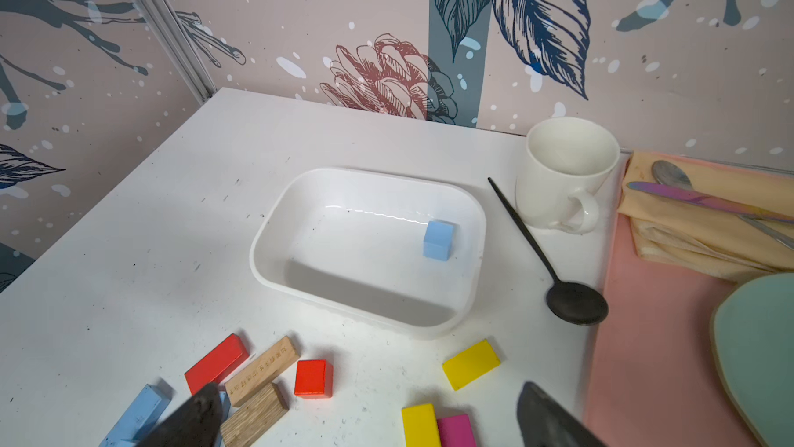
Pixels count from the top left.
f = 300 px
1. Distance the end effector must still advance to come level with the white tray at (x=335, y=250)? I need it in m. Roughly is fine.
Around 0.27 metres to go.
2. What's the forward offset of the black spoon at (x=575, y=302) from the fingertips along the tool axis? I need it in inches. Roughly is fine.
7 inches in the pointing direction.
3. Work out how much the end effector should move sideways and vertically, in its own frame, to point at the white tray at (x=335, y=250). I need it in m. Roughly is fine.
The gripper should go 0.05 metres left and 0.11 metres down.
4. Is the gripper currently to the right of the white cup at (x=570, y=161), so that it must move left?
no
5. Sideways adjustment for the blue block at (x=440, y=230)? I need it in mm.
Around 81 millimetres right.
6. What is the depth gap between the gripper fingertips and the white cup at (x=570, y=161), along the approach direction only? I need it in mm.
About 272 millimetres, forward only.
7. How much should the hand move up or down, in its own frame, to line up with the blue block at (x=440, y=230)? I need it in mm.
You'd move 69 millimetres down.
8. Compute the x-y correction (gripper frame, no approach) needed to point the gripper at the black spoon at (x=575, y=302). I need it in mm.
You'd move 202 millimetres right and 104 millimetres down.
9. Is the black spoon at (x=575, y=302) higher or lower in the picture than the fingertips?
The black spoon at (x=575, y=302) is higher in the picture.
